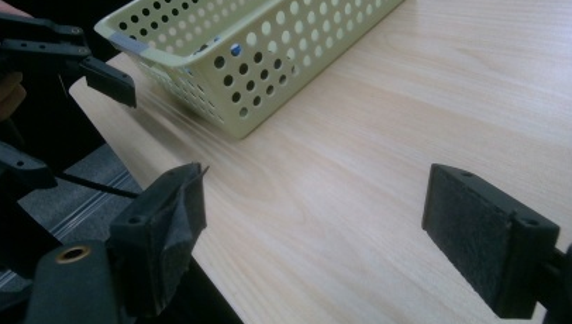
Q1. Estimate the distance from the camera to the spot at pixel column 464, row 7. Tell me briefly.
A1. Around 28.7 centimetres.

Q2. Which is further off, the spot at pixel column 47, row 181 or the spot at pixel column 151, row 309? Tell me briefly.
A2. That would be the spot at pixel column 47, row 181.

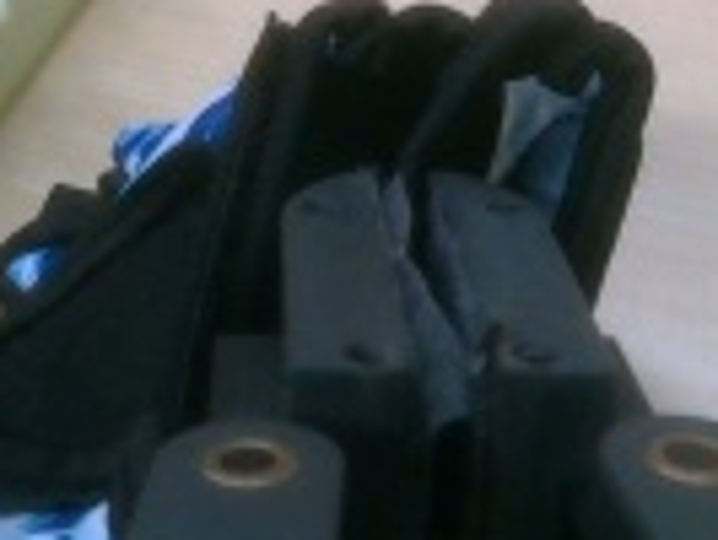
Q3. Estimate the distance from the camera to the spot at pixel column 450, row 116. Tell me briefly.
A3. Around 9.6 centimetres.

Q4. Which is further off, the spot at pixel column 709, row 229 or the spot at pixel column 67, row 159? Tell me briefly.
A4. That would be the spot at pixel column 67, row 159.

